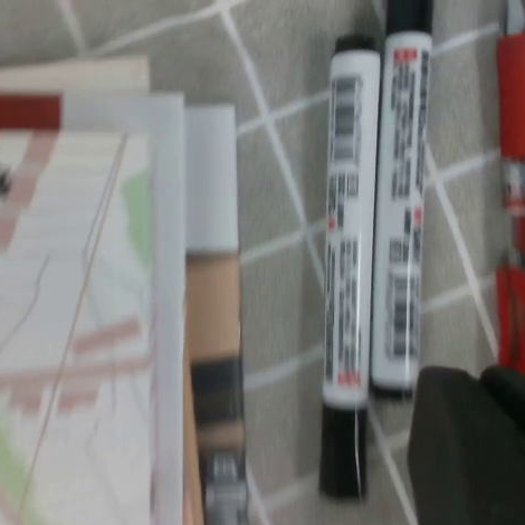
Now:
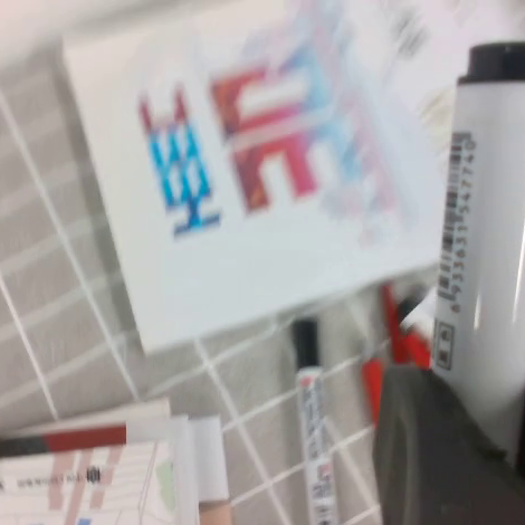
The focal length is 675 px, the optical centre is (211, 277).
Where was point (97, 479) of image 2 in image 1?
[3, 193]
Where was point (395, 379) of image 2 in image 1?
on the gripper
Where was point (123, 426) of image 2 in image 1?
[57, 99]
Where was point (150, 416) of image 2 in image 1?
[110, 87]
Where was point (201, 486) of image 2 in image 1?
[193, 225]
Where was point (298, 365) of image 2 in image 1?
[398, 25]
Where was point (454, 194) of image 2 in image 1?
out of view
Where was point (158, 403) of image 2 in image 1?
[126, 65]
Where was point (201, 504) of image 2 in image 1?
[190, 256]
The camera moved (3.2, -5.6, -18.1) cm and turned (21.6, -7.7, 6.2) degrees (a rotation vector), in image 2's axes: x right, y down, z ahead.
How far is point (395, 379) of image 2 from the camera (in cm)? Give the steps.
Match in image 1: it moves with the camera, so can't triangulate
Estimated depth ≈ 11.1 cm
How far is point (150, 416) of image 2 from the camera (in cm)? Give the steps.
Match in image 1: (110, 87)
Lens distortion: small
Corrected for the turn = (110, 87) rotated by (-21.6, 7.7, -6.2) degrees = (198, 354)
Disparity in y = 354 − 416 = -62 px
Pixels from centre = 354 − 277 = 77 px
Depth = (focal length × move down − pixels from centre × move ahead) / disparity = (675 × (-5.6) − 77 × (-18.1)) / (-62) = (-3780 − (-1393.7)) / (-62) = -2386.3 / (-62) = 38.5 cm
